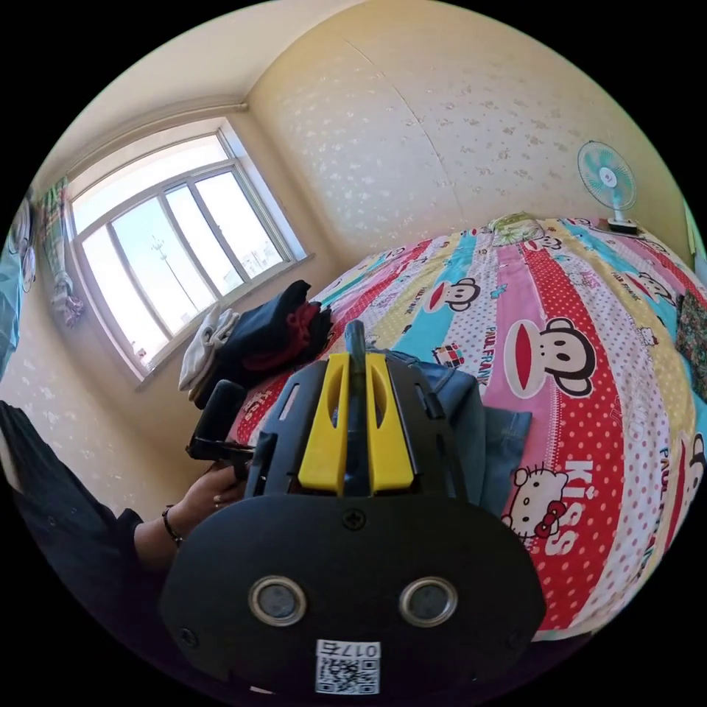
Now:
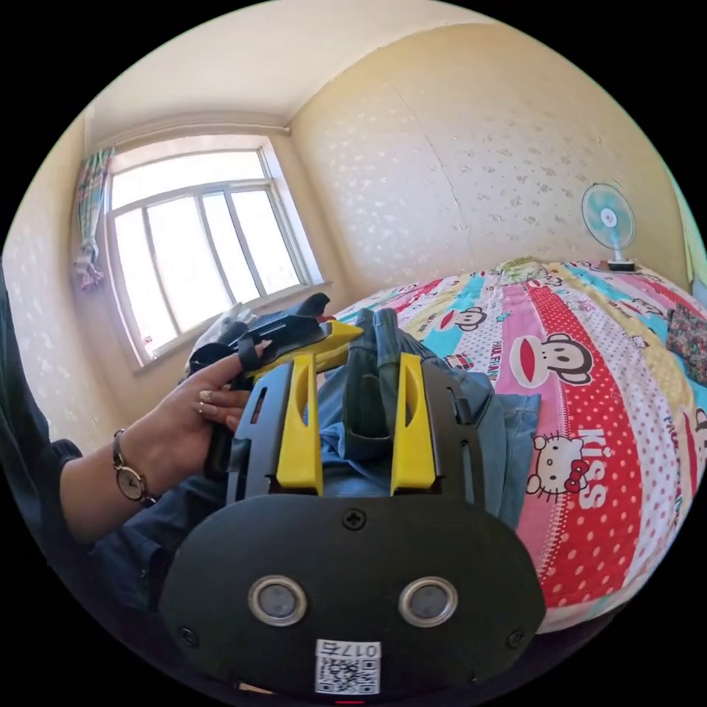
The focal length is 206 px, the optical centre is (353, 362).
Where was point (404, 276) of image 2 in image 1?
[390, 240]
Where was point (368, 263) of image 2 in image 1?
[351, 229]
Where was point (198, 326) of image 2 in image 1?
[188, 326]
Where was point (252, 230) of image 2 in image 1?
[223, 216]
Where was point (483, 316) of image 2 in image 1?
[476, 290]
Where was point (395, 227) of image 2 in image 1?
[375, 189]
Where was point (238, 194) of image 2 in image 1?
[203, 182]
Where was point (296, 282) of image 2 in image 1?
[278, 260]
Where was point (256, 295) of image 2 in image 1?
[240, 282]
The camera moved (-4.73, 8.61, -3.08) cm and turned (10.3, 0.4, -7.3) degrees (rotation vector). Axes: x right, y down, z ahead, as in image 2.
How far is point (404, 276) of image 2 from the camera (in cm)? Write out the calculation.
Match in image 1: (390, 240)
Lens distortion: too large to triangulate
Depth ≈ 179.4 cm
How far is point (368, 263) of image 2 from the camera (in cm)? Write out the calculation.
Match in image 1: (351, 229)
Lens distortion: too large to triangulate
Depth ≈ 196.2 cm
